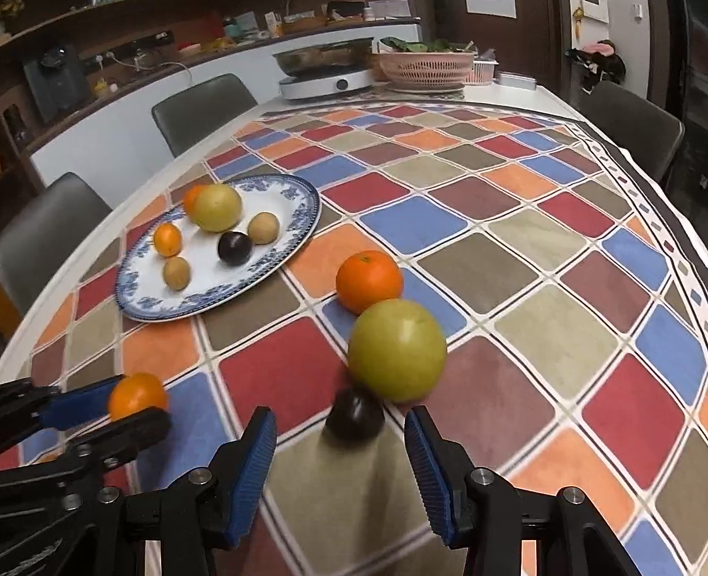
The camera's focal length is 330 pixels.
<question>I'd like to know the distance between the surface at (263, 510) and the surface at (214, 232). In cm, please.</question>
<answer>25.9 centimetres</answer>
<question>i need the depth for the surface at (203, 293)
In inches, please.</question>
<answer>9.0 inches</answer>
